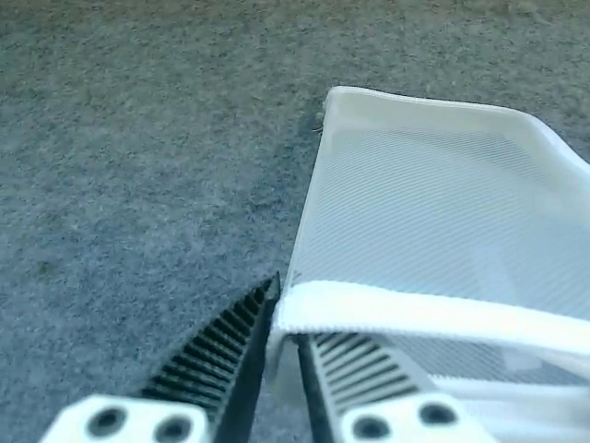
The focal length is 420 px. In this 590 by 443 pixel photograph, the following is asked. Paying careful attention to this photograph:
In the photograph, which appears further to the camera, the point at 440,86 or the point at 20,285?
the point at 440,86

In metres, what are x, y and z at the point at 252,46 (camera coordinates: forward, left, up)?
(0.360, 0.038, 0.152)

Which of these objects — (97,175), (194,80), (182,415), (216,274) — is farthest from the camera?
(194,80)

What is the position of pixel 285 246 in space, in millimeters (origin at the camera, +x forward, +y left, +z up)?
(247, 7, -14)

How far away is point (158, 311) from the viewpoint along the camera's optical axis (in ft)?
0.748

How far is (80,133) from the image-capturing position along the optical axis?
0.309 m

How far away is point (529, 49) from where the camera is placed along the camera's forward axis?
33.8cm

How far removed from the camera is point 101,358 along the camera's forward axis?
0.705 feet

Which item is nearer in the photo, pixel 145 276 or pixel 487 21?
pixel 145 276

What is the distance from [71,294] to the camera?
235mm

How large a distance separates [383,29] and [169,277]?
0.277 metres

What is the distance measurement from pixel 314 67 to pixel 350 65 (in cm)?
2.9

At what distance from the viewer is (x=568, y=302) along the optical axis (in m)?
0.206

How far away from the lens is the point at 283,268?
0.784 feet

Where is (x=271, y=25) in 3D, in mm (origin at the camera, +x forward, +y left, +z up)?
(376, 22, 178)

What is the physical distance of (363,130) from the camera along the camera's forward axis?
0.277m

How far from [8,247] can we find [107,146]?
0.093 m

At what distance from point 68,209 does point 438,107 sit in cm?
25.4

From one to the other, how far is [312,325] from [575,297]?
0.173 m

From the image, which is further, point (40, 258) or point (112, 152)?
point (112, 152)

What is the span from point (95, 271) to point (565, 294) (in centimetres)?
25.4

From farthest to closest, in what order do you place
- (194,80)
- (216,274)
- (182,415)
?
(194,80) > (216,274) > (182,415)

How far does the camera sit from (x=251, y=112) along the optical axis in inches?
12.38
